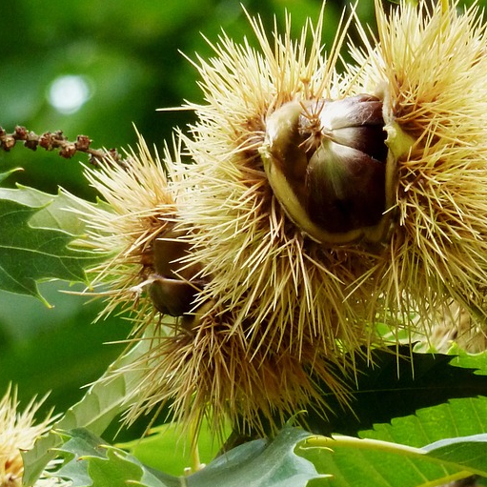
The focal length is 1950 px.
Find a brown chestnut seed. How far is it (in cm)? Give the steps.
Pixel: (330, 166)
Edge pixels: (312, 99), (349, 241)
Span in pixels = sqrt((349 - 312)^2 + (241 - 99)^2) = 147 px
Physical span ≈ 2.9 cm
Depth = focal length * physical span / span in pixels = 1950 * 2.9 / 147 = 38.5 cm
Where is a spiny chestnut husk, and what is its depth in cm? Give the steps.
Pixel: (287, 194)
Edge pixels: (257, 21), (323, 380)
Span in pixels = sqrt((323 - 257)^2 + (380 - 21)^2) = 365 px
Physical span ≈ 7.3 cm
Depth = focal length * physical span / span in pixels = 1950 * 7.3 / 365 = 39.0 cm
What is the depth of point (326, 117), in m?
0.385
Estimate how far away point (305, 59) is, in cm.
40.3
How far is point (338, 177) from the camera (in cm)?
38.0
